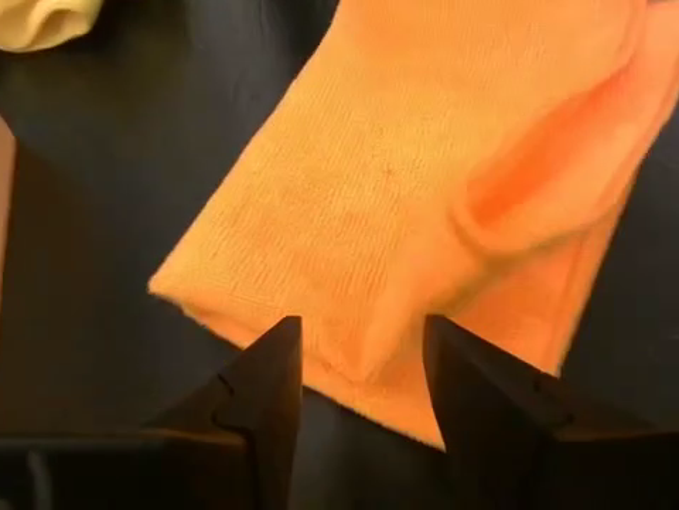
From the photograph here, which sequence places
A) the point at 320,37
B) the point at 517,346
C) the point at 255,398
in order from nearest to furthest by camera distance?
the point at 255,398 → the point at 517,346 → the point at 320,37

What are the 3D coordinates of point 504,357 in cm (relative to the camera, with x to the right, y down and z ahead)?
(2.9, 1.8, 8.2)

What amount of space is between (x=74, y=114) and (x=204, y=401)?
0.813 ft

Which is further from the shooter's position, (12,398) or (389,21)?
(389,21)

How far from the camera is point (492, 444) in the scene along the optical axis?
7.4 centimetres

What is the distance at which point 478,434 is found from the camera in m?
0.078

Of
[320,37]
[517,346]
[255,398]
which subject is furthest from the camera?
[320,37]

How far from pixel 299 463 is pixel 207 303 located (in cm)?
6.3

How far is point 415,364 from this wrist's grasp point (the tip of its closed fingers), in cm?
4.8

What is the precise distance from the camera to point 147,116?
24.2cm

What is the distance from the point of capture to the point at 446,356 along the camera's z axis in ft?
0.298

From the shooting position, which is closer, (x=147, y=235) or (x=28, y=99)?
(x=147, y=235)

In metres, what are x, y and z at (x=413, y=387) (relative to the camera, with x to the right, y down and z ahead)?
(0.024, 0.043, 0.150)

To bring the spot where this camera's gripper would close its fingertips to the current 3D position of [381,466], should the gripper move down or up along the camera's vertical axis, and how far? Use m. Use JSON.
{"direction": "down", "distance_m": 0.047}

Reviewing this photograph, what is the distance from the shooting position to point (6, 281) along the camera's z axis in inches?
7.88

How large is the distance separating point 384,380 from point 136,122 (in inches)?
7.45

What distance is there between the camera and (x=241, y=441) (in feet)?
0.177

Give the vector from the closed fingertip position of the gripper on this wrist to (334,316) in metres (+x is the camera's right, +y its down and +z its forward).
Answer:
(-0.008, 0.001, 0.049)

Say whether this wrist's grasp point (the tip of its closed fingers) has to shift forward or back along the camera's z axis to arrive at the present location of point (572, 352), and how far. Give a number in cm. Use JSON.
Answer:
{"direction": "forward", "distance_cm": 4.5}

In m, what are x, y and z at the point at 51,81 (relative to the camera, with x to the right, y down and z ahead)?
(-0.173, -0.104, 0.268)

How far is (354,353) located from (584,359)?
0.076 metres

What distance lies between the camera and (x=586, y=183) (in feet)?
0.553

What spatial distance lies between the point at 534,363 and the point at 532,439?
0.093 metres

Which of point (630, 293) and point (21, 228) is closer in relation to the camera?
point (630, 293)

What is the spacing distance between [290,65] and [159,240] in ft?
0.388

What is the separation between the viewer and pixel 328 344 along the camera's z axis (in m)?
0.156

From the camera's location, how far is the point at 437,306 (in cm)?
15.2
